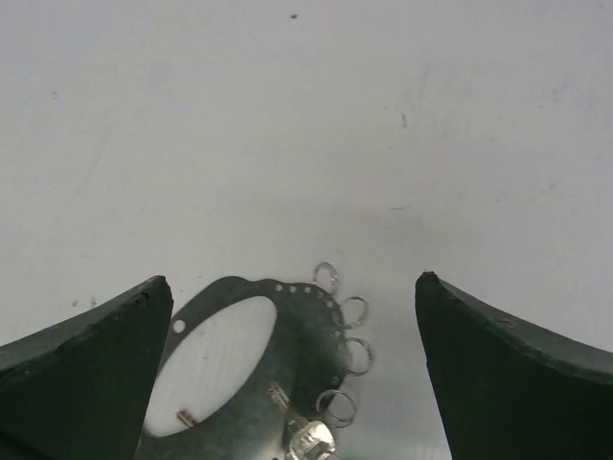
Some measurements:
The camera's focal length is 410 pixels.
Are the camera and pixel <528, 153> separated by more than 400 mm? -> No
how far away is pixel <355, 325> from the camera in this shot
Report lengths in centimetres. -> 26.1 cm
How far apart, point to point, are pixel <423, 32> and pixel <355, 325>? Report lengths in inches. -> 9.0 in
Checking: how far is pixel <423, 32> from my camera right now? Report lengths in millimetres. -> 322 mm
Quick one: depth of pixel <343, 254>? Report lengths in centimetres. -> 27.7 cm
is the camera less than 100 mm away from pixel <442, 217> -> No
